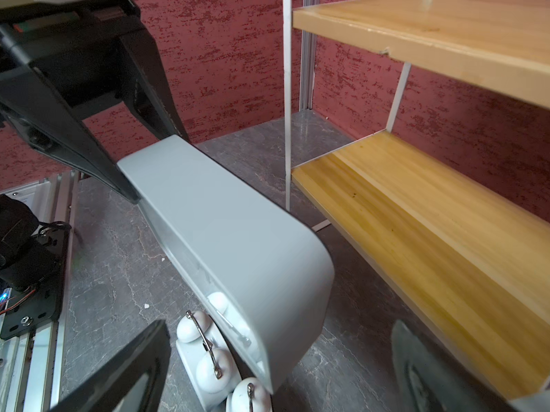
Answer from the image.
Camera-wise, the spot at [66, 308] or the spot at [49, 104], which is closer?
spot at [49, 104]
Estimate the camera's range to the spot at [372, 139]. Report lengths in inches. No need to be exact. Number only.
15
Need to know the nearer one: the spot at [238, 180] or the spot at [326, 201].
spot at [238, 180]
distance camera the spot at [258, 207]
Report lengths in inches. No need to be exact. Number only.
4
please estimate depth for the spot at [428, 277]
Report lengths in inches. No need to be exact. Number only.
9
How long would a straight line from the spot at [49, 104] to the spot at [372, 139] be? Report lengths in inches. No need to be exact. Number only.
15
